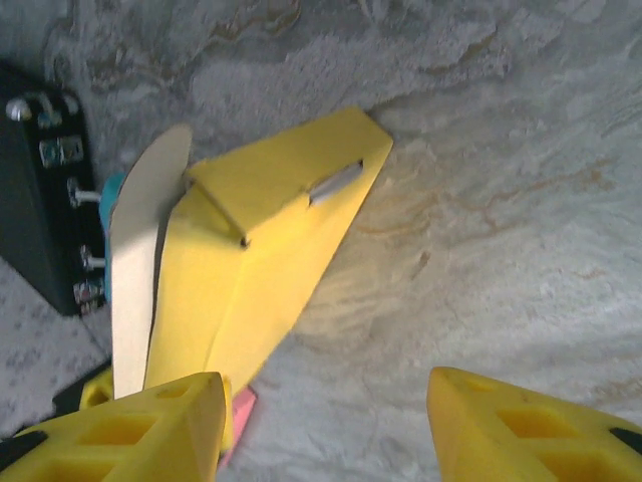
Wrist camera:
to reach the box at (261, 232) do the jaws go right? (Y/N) N
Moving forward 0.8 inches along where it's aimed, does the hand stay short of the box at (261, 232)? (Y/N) Y
